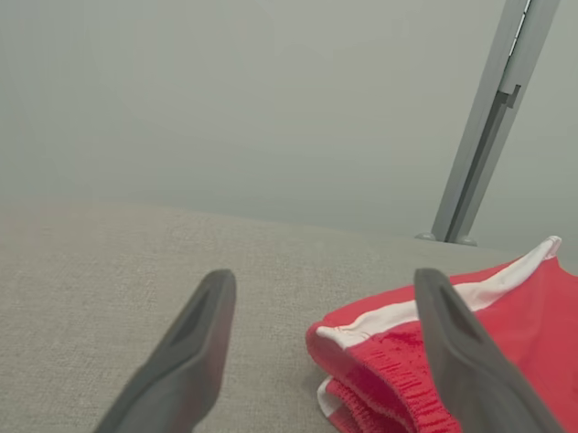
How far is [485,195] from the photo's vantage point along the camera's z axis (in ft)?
2.23

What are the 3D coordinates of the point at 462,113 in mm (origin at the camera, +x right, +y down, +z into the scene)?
(246, -146, 628)

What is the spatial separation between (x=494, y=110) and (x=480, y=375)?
64.2 cm

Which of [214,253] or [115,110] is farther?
[115,110]

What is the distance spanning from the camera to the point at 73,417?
0.22m

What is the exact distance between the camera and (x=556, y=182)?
65.6 centimetres

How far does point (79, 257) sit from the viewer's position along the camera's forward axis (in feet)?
1.13

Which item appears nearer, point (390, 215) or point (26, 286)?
point (26, 286)

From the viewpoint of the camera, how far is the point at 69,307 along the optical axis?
290 millimetres

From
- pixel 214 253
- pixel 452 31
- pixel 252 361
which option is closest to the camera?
pixel 252 361

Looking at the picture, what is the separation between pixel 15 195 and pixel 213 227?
1.647 ft

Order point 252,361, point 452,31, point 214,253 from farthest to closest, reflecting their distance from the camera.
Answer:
1. point 452,31
2. point 214,253
3. point 252,361

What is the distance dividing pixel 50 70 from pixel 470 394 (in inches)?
28.05

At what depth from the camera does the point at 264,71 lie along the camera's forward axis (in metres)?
0.62

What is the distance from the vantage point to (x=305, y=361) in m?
0.26

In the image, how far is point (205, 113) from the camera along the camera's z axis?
2.164 feet

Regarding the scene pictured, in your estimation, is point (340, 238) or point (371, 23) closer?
point (340, 238)

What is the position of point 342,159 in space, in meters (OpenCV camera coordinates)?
(0.079, -0.084, 0.674)

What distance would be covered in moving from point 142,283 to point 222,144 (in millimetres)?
389

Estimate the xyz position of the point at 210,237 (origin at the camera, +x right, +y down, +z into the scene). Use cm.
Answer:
(-6.7, 1.8, 39.4)

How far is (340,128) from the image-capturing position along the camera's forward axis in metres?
0.65

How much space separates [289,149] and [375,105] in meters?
0.14

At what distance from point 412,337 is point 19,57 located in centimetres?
65.7
